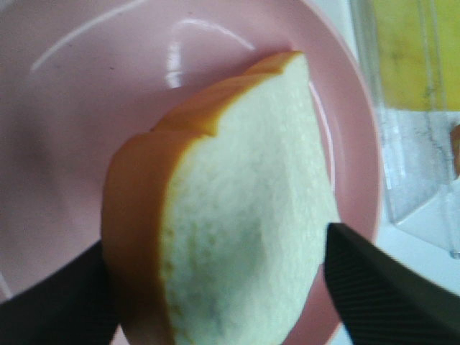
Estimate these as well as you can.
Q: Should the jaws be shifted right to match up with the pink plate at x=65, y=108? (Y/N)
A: N
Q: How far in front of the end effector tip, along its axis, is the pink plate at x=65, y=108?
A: 3.3cm
